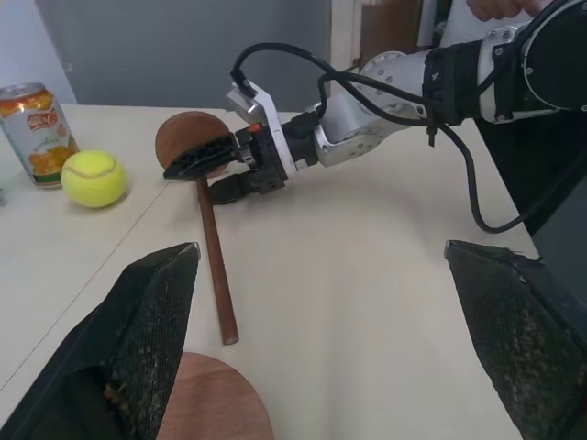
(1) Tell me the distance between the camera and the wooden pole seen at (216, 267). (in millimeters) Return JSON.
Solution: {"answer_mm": 312}
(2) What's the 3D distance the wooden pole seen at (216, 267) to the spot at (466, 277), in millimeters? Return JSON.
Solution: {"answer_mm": 247}
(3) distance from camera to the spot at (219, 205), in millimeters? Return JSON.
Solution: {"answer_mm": 399}
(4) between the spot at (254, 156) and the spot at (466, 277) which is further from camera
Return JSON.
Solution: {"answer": "spot at (254, 156)"}
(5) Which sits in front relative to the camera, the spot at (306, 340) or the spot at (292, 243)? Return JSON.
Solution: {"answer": "spot at (306, 340)"}
